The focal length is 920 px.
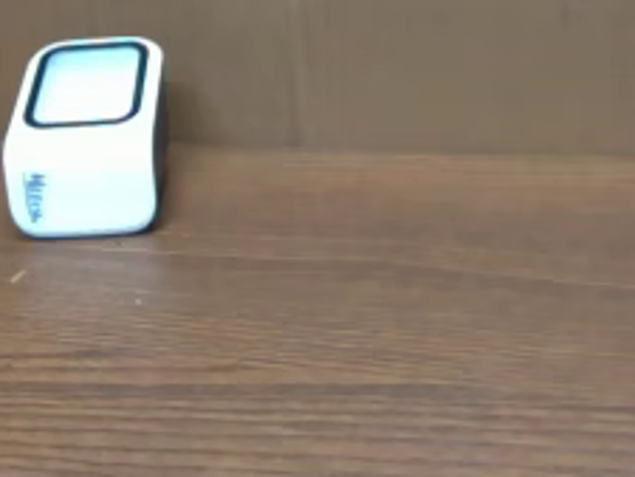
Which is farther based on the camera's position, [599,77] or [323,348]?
[599,77]

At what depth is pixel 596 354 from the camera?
1.404 feet

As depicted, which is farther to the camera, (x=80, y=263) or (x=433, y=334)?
(x=80, y=263)

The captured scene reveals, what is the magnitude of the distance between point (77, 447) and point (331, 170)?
28.9 cm

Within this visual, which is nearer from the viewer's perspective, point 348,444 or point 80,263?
point 348,444

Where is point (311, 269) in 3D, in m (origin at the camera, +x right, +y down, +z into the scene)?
(-0.004, 0.017, 0.506)

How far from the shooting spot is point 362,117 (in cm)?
63.9

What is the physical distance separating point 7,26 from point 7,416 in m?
0.368

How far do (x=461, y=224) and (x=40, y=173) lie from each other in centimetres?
24.8

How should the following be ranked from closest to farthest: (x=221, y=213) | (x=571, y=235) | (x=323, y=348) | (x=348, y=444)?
(x=348, y=444) < (x=323, y=348) < (x=571, y=235) < (x=221, y=213)

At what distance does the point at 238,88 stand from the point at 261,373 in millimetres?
283

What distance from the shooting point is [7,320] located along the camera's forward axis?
0.476 m

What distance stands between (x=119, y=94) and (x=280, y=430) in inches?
10.18

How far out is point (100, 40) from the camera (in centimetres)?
59.8

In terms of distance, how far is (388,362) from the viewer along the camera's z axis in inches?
16.95

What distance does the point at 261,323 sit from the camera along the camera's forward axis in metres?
0.463

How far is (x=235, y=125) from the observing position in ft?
2.184

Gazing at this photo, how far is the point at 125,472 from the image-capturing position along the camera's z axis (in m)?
0.373

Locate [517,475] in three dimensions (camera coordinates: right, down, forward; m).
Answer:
(0.077, 0.091, 0.363)

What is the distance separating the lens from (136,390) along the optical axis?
0.419 metres

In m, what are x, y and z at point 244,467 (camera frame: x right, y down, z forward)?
(-0.030, 0.091, 0.374)

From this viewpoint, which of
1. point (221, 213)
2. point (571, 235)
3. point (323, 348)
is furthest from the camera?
point (221, 213)

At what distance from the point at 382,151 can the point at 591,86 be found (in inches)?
5.73
